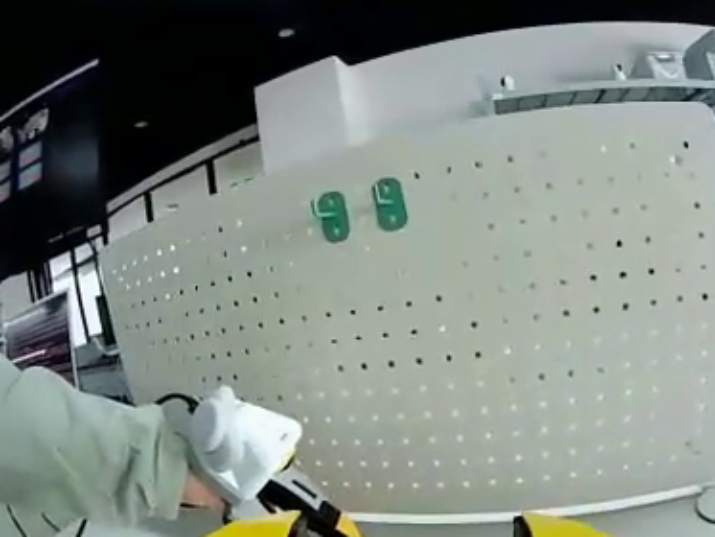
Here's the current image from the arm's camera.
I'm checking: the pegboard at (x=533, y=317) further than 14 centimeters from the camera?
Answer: yes
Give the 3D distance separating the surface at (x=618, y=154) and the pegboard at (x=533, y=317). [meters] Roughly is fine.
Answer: 0.15 meters
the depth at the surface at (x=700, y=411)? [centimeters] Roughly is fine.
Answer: 25 centimeters
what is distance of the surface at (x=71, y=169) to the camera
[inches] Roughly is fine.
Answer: 23 inches
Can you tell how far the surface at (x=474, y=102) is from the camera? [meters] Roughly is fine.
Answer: 2.67 meters
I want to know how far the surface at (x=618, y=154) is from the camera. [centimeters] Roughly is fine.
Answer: 26 centimeters
